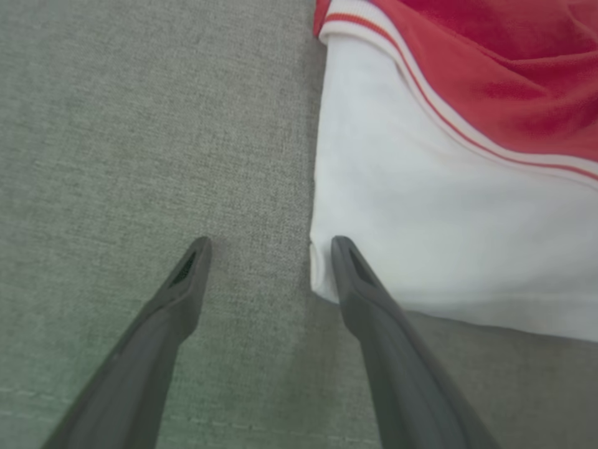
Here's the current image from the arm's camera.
Prompt: Which would the camera see as farther away: pixel (222,171) or pixel (178,427)?
(A) pixel (178,427) (B) pixel (222,171)
Response: B

Prompt: Guess how far the sleeve located at (429,237) is from the lens.
(A) 115 mm (B) 192 mm
Response: A

Prompt: Give me the depth of pixel (501,176).
(A) 123 mm (B) 230 mm (C) 805 mm (D) 431 mm
Response: A

